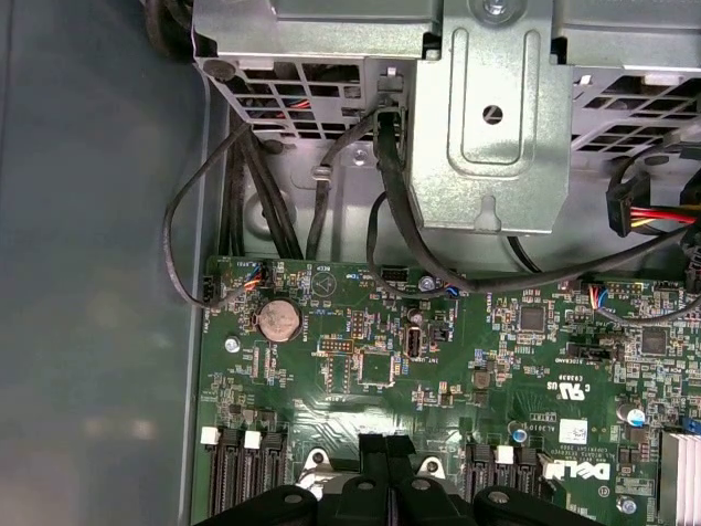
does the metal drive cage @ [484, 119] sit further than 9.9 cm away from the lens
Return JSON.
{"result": true}
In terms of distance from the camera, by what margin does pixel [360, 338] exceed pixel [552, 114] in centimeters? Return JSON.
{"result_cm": 8.2}
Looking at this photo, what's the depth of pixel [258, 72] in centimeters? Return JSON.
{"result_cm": 15.6}
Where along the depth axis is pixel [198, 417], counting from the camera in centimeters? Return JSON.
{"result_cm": 21.8}
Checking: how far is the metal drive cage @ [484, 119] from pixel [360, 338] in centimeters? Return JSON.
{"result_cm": 12.0}
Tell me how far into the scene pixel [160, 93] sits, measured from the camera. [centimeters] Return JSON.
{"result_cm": 17.2}
